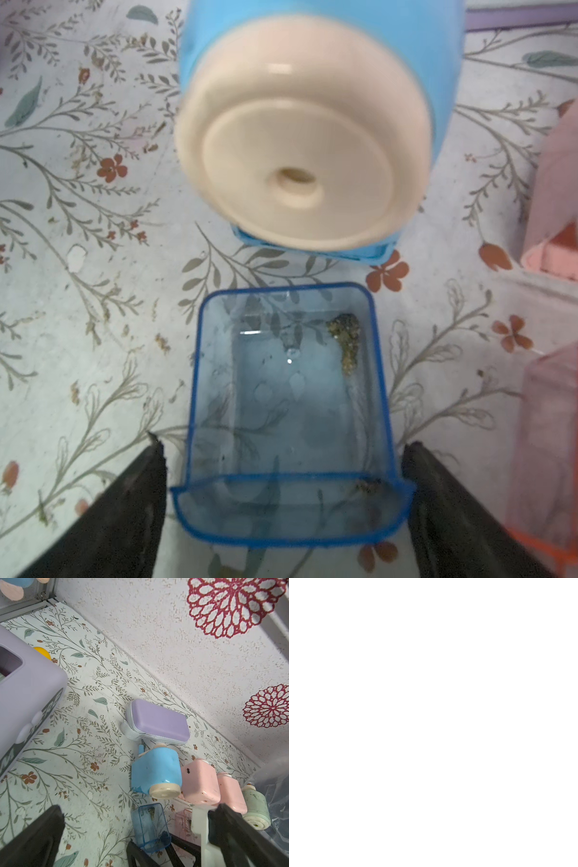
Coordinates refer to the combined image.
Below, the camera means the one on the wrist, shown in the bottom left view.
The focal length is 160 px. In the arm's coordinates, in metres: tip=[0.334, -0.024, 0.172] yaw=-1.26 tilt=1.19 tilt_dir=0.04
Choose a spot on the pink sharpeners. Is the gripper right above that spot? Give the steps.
Pink sharpeners: pixel (200, 783)
Where the gripper would land: (72, 832)
Gap right in the picture ~ 0.182 m
Gap up in the picture ~ 0.070 m
Picture right, in the arm's axes = (cos(yaw), sin(yaw)) = (cos(-1.26), sin(-1.26)) = (0.306, -0.952)
Picture up, in the arm's axes = (-sin(yaw), cos(yaw)) = (0.952, 0.306)
Move = gap right * picture right + gap up * picture up = 0.182 * (0.306, -0.952) + 0.070 * (0.952, 0.306) = (0.122, -0.152) m
New position = tip + move = (0.334, -0.024) + (0.122, -0.152) = (0.456, -0.176) m
Distance to move = sqrt(0.122**2 + (-0.152)**2) = 0.195 m
Lined up (within 0.02 m)? 0.195 >= 0.02, so no
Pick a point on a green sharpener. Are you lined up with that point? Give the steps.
Green sharpener: pixel (257, 806)
Where the gripper would land: (72, 832)
Gap right in the picture ~ 0.348 m
Gap up in the picture ~ 0.050 m
Picture right, in the arm's axes = (cos(yaw), sin(yaw)) = (cos(-1.26), sin(-1.26)) = (0.306, -0.952)
Picture up, in the arm's axes = (-sin(yaw), cos(yaw)) = (0.952, 0.306)
Move = gap right * picture right + gap up * picture up = 0.348 * (0.306, -0.952) + 0.050 * (0.952, 0.306) = (0.154, -0.316) m
New position = tip + move = (0.334, -0.024) + (0.154, -0.316) = (0.488, -0.340) m
Distance to move = sqrt(0.154**2 + (-0.316)**2) = 0.352 m
Lined up (within 0.02 m)? 0.352 >= 0.02, so no
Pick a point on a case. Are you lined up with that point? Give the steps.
Case: pixel (159, 721)
Where the gripper would land: (72, 832)
Gap right in the picture ~ 0.119 m
Gap up in the picture ~ 0.184 m
Picture right, in the arm's axes = (cos(yaw), sin(yaw)) = (cos(-1.26), sin(-1.26)) = (0.306, -0.952)
Picture up, in the arm's axes = (-sin(yaw), cos(yaw)) = (0.952, 0.306)
Move = gap right * picture right + gap up * picture up = 0.119 * (0.306, -0.952) + 0.184 * (0.952, 0.306) = (0.212, -0.057) m
New position = tip + move = (0.334, -0.024) + (0.212, -0.057) = (0.546, -0.081) m
Distance to move = sqrt(0.212**2 + (-0.057)**2) = 0.220 m
Lined up (within 0.02 m)? 0.220 >= 0.02, so no
